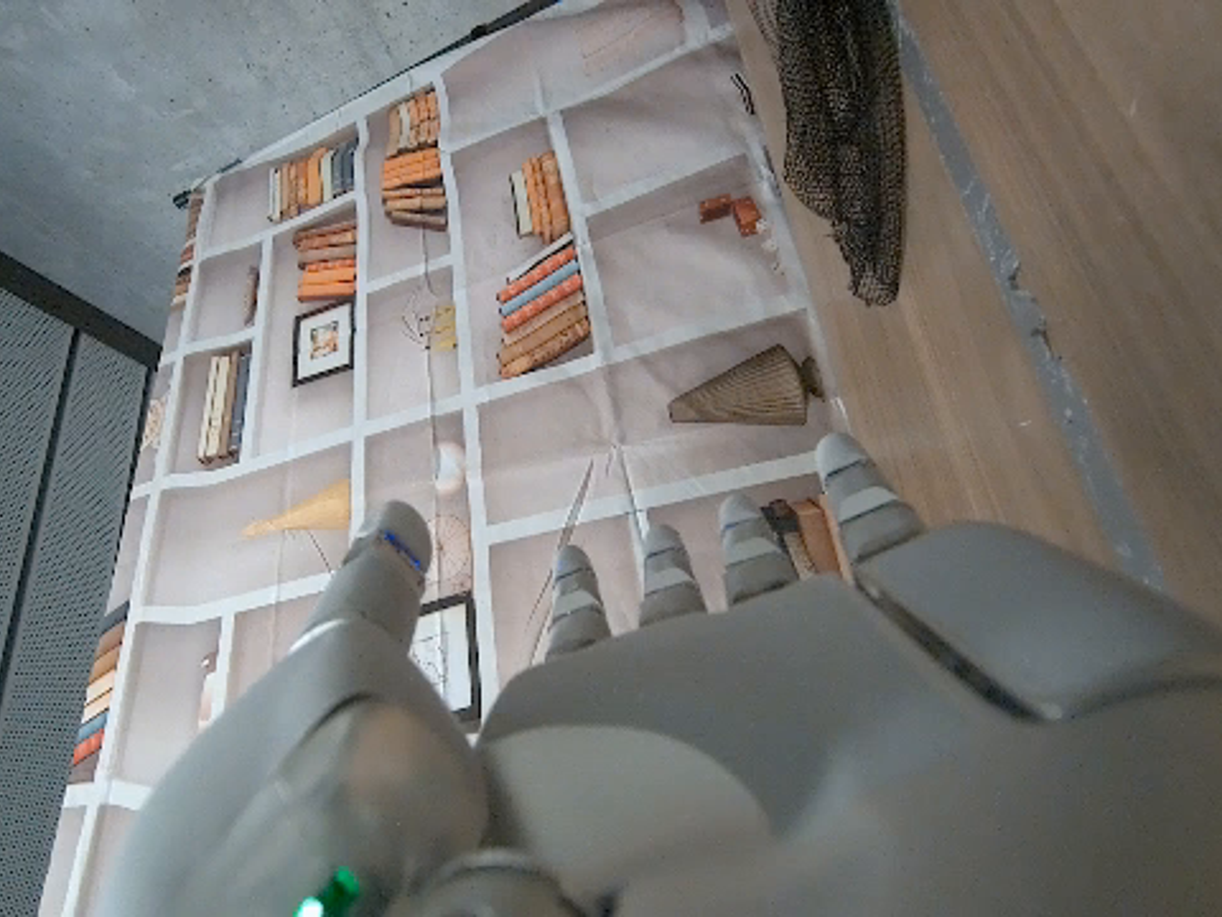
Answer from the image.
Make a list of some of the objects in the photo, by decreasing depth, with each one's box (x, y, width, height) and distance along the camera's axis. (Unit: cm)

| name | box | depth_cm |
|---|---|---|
| bookshelf print backdrop | [43, 0, 795, 914] | 67.7 |
| black mesh net | [751, 0, 155, 306] | 32.4 |

